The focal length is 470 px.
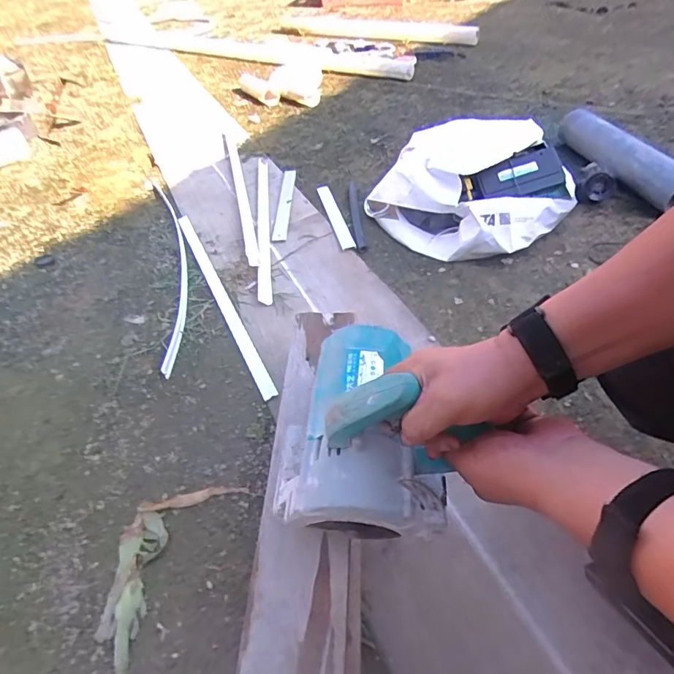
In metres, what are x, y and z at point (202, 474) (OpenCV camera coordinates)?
(-0.182, 0.186, 0.636)

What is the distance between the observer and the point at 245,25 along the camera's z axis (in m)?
2.380

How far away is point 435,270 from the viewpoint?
906 mm

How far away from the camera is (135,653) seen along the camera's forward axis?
0.490 metres

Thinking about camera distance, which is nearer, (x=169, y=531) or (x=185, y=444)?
(x=169, y=531)

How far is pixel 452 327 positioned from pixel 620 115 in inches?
39.55

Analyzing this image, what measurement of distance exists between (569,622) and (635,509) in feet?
0.946

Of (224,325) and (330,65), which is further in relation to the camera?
(330,65)

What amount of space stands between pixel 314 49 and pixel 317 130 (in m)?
0.769

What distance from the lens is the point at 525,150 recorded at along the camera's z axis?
0.945m

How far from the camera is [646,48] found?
160.1 cm

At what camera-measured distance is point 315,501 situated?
1.288 feet

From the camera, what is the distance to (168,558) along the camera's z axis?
0.556 metres

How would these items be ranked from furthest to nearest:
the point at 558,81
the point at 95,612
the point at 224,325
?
the point at 558,81 > the point at 224,325 > the point at 95,612

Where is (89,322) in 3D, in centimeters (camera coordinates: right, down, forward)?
(-46.3, -2.8, 87.8)

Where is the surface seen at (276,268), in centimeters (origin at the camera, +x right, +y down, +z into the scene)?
(-12.1, -13.7, 94.2)

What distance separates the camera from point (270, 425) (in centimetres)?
67.9

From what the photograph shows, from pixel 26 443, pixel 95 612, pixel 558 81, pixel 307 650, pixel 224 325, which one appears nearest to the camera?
pixel 307 650

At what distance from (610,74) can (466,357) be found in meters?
1.606

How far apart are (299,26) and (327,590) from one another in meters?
2.464

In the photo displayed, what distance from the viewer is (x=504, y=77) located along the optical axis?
5.028 feet

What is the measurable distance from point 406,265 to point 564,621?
627 millimetres

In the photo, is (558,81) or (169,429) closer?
(169,429)
